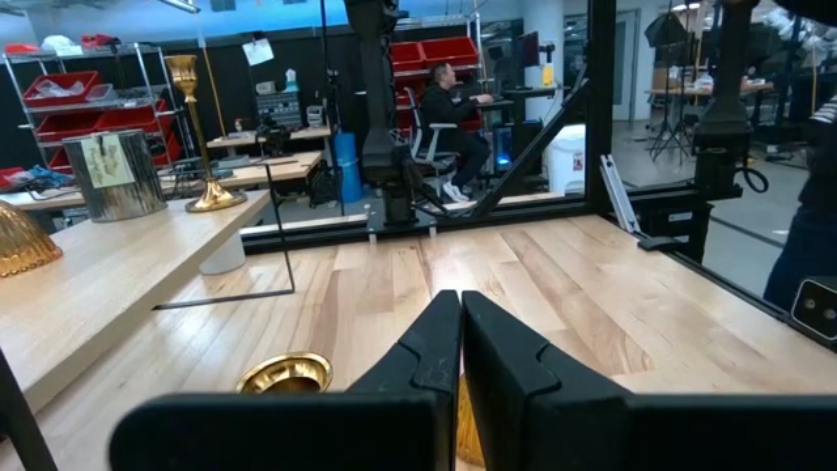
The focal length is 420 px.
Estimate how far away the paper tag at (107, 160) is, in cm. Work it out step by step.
Actual span ~ 5.0 cm
Opposite edges: (102, 138), (113, 185)
Span in the image = sqrt((113 - 102)**2 + (185 - 138)**2) = 48 px
Distance = focal length * actual span / span in the image = 420 * 5.0 / 48 = 43.8 cm
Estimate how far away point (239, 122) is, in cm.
473.8
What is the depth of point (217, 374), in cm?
42.4
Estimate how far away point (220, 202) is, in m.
0.471
